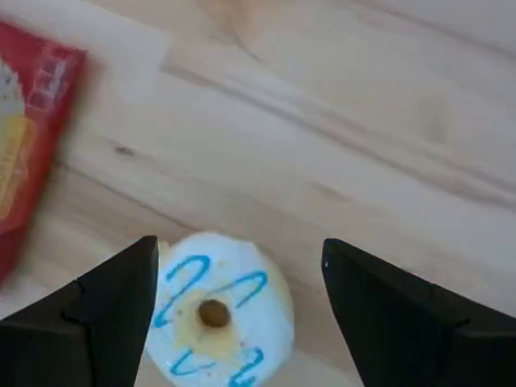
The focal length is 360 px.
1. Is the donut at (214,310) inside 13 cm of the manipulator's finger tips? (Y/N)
Y
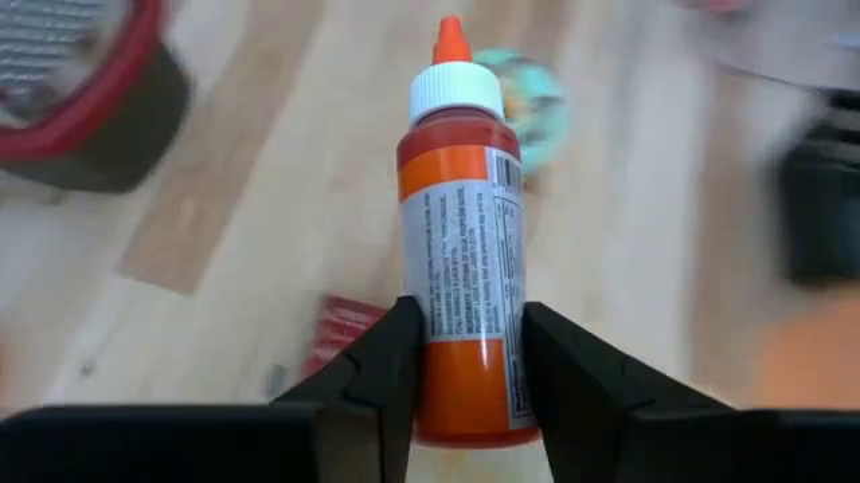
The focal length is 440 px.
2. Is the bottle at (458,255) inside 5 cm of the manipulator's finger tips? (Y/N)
Y
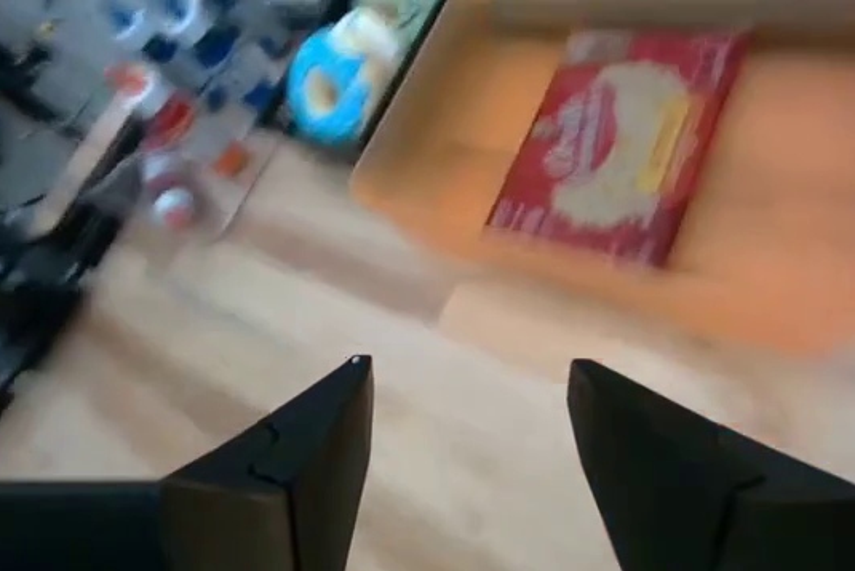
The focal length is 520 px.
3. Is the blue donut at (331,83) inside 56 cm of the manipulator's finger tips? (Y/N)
Y
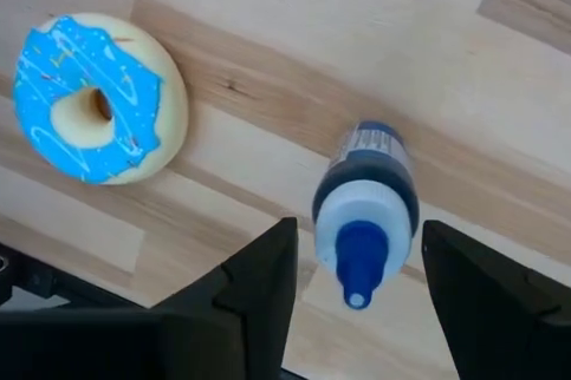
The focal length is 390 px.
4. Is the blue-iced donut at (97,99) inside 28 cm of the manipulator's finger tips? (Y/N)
Y
